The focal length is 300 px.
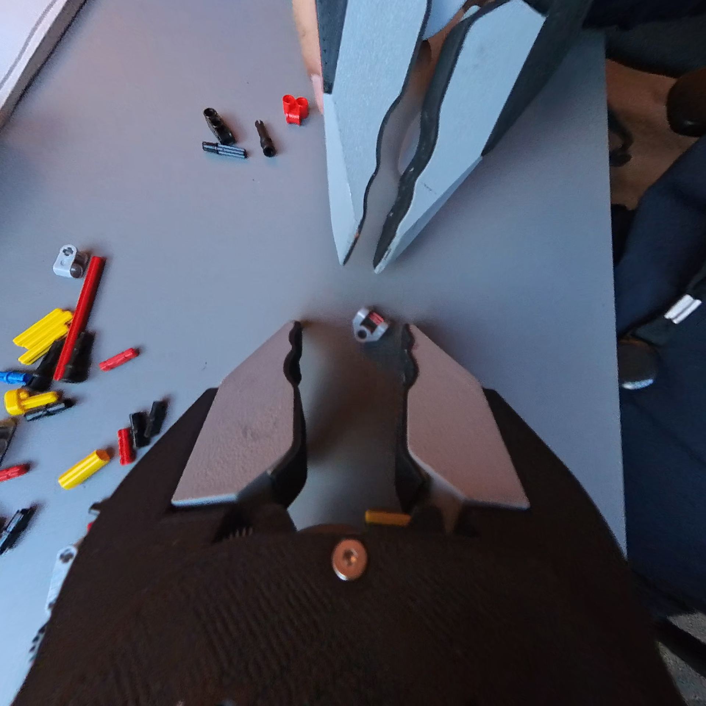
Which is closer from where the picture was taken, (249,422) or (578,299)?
(249,422)

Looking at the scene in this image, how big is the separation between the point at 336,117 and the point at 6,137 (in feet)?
0.648

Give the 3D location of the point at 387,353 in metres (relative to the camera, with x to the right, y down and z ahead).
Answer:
(0.018, 0.000, 0.156)

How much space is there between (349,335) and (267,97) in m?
0.166

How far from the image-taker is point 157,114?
0.178 m

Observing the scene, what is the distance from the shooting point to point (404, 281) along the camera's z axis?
0.167 metres

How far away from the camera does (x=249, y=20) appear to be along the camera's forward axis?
203 mm

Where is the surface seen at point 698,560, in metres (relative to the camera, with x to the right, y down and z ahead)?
(0.204, 0.122, 0.175)

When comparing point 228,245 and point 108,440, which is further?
point 228,245

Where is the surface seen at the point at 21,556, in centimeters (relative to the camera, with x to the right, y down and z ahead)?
(-13.4, 8.2, 12.0)

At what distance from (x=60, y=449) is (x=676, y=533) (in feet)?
1.092

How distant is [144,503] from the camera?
6.2 centimetres

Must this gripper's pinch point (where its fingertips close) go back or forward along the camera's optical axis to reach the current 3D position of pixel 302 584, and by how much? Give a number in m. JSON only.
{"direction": "back", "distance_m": 0.105}

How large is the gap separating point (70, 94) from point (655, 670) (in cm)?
31.8

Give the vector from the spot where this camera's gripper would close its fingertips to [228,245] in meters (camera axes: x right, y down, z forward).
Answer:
(-0.068, -0.044, 0.010)

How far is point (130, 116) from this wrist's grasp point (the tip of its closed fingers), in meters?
0.183

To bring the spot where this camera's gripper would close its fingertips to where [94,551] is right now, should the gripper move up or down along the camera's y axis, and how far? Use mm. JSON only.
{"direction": "down", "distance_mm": 51}

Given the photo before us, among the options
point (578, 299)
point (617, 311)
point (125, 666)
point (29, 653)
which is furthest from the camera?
point (617, 311)

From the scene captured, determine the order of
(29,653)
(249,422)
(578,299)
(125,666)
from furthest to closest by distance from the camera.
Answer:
1. (578,299)
2. (29,653)
3. (249,422)
4. (125,666)

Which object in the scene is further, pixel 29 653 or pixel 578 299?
pixel 578 299

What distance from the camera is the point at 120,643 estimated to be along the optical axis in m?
0.041

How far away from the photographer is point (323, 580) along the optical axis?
0.047 meters

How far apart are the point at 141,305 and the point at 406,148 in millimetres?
182

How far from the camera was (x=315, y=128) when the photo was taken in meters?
0.187

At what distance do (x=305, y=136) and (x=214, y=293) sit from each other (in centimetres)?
11.6

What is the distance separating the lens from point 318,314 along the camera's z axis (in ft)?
0.518

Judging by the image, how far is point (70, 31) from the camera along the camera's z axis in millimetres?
187
